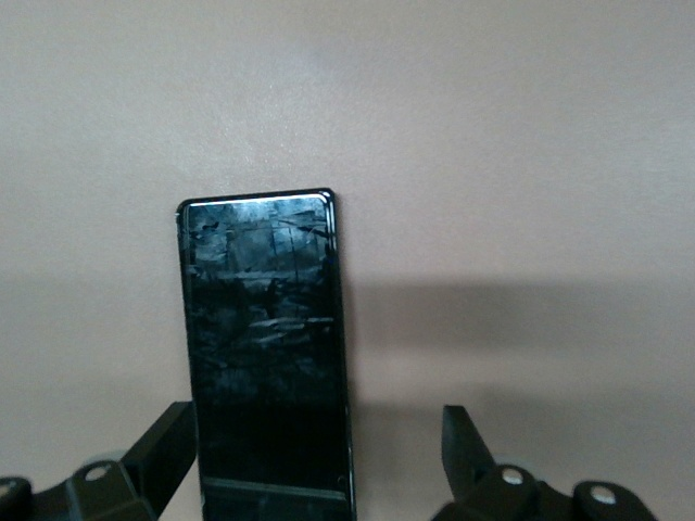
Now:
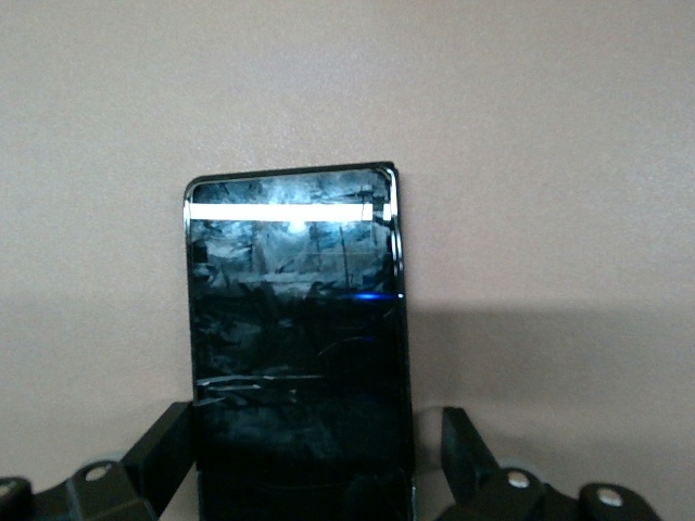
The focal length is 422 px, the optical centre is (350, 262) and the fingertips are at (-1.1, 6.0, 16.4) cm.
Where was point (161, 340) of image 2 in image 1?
[158, 312]
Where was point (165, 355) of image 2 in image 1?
[162, 327]
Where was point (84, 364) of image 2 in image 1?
[88, 334]
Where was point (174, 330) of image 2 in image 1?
[170, 305]
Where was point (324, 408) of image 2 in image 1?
[282, 369]
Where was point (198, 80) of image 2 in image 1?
[181, 118]
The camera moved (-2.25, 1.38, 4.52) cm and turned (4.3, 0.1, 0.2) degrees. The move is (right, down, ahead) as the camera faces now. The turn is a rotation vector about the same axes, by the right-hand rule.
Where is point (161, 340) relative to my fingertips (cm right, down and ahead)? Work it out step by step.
In image 1: (158, 312)
Lens distortion: small, but there's too little parallax to triangulate reliably
Depth ≈ 14.9 cm
Right of the camera = (x - centre x) * depth / focal length = (161 - 350) * 14.9 / 422 = -6.7 cm
Down from the camera = (y - centre y) * depth / focal length = (340 - 262) * 14.9 / 422 = 2.8 cm
Offset = (right, down, depth) - fingertips = (-6.7, 2.8, 14.9) - (-1.1, 6.0, 16.4) = (-5.6, -3.2, -1.5) cm
Between the fingers? no
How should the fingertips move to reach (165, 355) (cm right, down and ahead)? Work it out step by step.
In image 1: (162, 327)
Lens distortion: small
Without the rotation = (162, 327) rotated by (-4.3, -0.1, -0.2) degrees = (159, 361)
Parallax in x = 159 - 165 = -6 px, too small to triangulate
Depth ≈ 14.9 cm
Right of the camera = (x - centre x) * depth / focal length = (165 - 350) * 14.9 / 422 = -6.5 cm
Down from the camera = (y - centre y) * depth / focal length = (355 - 262) * 14.9 / 422 = 3.3 cm
Offset = (right, down, depth) - fingertips = (-6.5, 3.3, 14.9) - (-1.1, 6.0, 16.4) = (-5.4, -2.7, -1.5) cm
Between the fingers? no
